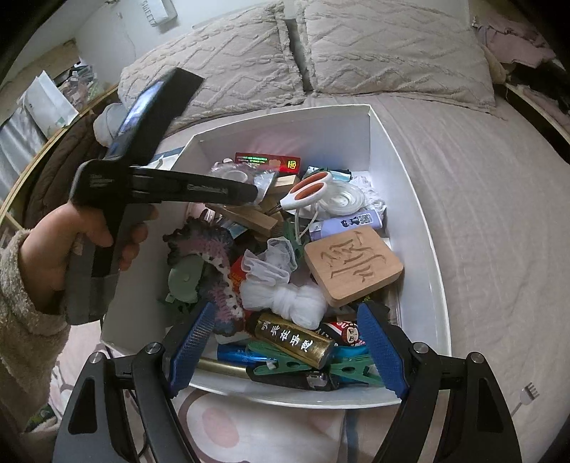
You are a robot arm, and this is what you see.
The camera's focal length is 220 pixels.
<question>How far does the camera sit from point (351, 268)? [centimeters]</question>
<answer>Around 17.9 centimeters.</answer>
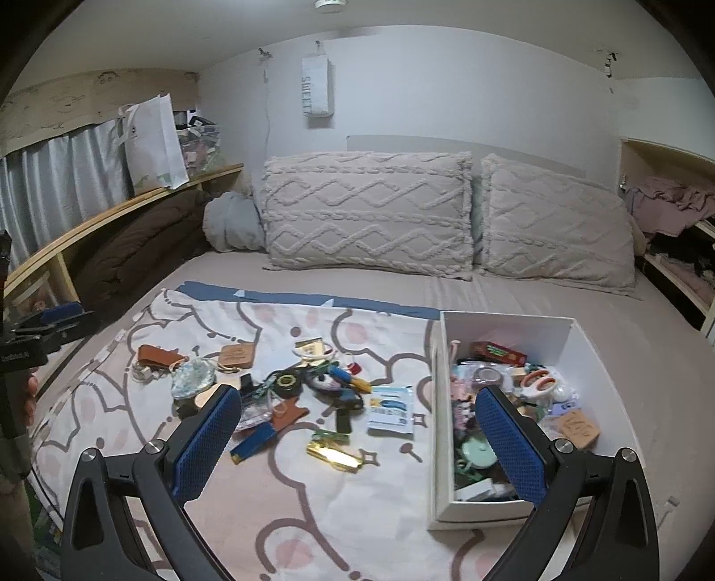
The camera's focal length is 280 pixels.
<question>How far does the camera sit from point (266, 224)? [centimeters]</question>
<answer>Around 84.3 centimeters.</answer>
